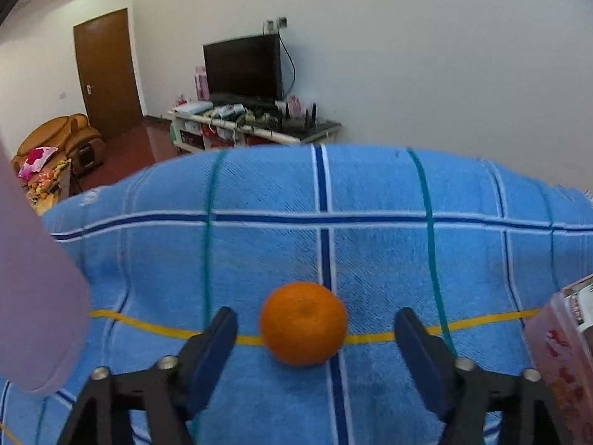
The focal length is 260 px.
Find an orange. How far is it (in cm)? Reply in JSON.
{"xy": [303, 323], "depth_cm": 12.1}
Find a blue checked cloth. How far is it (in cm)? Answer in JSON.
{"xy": [269, 247], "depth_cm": 16.1}
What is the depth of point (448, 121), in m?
0.97
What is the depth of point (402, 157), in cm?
18.4
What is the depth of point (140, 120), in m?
3.02
